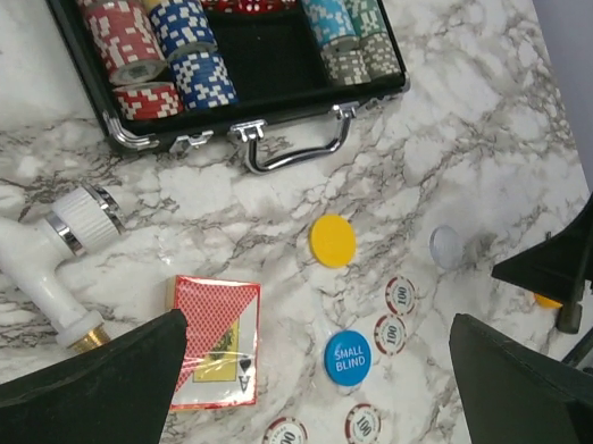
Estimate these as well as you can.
- How far is the blue disc at x=347, y=349 from my fingertips, in mm?
- 261 mm
- If the gripper were to line up with the white plastic spout at x=84, y=220, would it shift left or right?
- Left
- Still short of the white plastic spout at x=84, y=220 after the jaws advance 80 mm straight ahead?
- Yes
